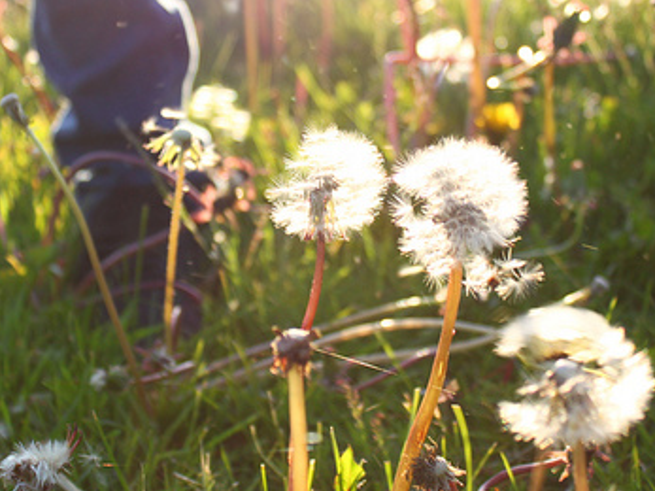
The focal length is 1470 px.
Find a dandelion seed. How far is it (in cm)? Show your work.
Position in the image: (578, 384)
Edge pixels: (499, 410), (648, 359)
Span in pixels = sqrt((648 - 499)^2 + (410 - 359)^2) = 157 px
Actual span: about 4.2 cm
Distance = focal length * actual span / span in pixels = 1470 * 4.2 / 157 = 39.3 cm
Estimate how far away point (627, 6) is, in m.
0.928
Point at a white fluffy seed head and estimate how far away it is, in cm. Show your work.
Position in the image: (457, 204)
Edge pixels: (406, 253), (506, 155)
Span in pixels = sqrt((506 - 406)^2 + (253 - 155)^2) = 140 px
Actual span: about 4.1 cm
Distance = focal length * actual span / span in pixels = 1470 * 4.1 / 140 = 43.0 cm
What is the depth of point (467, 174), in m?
0.428
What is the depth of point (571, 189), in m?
0.732
